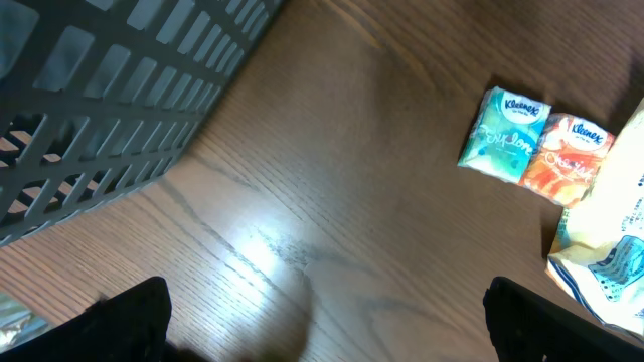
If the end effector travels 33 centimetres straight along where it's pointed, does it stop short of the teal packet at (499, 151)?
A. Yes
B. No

B

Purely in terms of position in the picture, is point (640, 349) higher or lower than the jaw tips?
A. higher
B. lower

B

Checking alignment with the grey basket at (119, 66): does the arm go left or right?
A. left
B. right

A

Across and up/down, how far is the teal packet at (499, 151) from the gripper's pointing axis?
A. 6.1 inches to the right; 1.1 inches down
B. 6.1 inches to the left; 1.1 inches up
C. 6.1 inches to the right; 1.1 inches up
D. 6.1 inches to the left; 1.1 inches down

A

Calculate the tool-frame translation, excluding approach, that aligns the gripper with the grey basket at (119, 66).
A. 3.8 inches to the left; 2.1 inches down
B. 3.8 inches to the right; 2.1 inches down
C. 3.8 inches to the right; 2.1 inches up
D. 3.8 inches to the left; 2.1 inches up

D

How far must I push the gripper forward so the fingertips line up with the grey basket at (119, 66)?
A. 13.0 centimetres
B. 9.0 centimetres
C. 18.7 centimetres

B

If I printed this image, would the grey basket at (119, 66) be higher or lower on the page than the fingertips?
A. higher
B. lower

A

